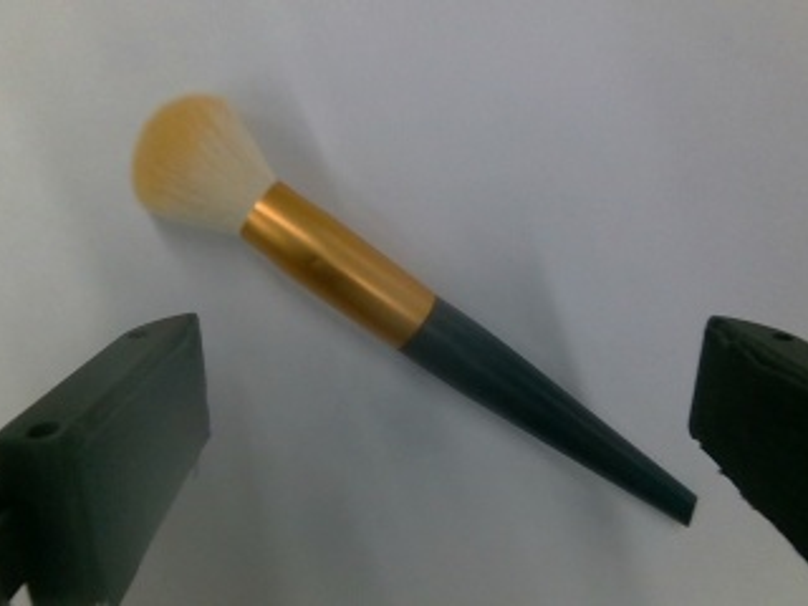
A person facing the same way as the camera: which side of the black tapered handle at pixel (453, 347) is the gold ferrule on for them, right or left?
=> left
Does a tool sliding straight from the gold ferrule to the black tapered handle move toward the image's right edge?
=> yes
